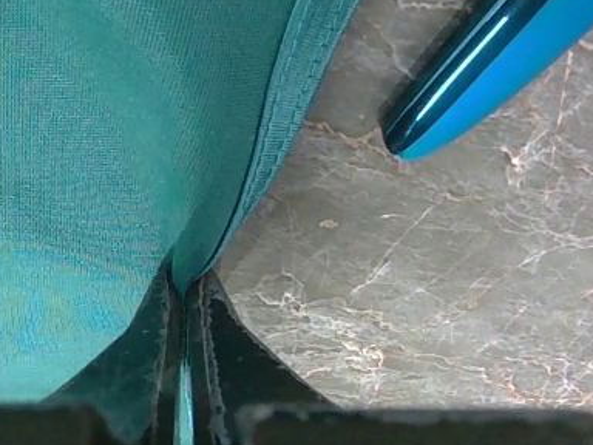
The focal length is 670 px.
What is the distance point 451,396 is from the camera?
19.2cm

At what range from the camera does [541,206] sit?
0.147 meters

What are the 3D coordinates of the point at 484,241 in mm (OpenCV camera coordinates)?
(40, 4, 153)

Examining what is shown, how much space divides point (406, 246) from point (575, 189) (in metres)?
0.035

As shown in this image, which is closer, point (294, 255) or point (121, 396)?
point (121, 396)

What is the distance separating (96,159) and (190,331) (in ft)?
0.133

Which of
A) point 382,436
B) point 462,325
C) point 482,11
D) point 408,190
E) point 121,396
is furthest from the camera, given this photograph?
point 462,325

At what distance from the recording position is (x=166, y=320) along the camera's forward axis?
0.108m

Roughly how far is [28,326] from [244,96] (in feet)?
0.266

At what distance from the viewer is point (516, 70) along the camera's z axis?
0.385ft

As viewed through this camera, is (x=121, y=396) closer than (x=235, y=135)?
Yes

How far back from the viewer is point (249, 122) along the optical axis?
12.2 centimetres

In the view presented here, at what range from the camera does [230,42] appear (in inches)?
4.33

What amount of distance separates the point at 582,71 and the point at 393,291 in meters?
0.061

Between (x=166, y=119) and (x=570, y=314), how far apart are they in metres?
0.112

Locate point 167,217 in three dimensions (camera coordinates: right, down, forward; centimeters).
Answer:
(-2.7, -0.1, 13.5)

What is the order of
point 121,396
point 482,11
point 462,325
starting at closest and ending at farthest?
point 121,396 → point 482,11 → point 462,325

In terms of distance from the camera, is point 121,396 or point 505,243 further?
point 505,243

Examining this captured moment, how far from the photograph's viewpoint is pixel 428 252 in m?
0.153

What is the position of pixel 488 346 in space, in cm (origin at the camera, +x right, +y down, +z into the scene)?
(4.7, 3.1, 17.8)

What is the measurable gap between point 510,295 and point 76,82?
11.1 cm

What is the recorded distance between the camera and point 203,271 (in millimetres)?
140

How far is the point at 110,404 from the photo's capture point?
0.247ft
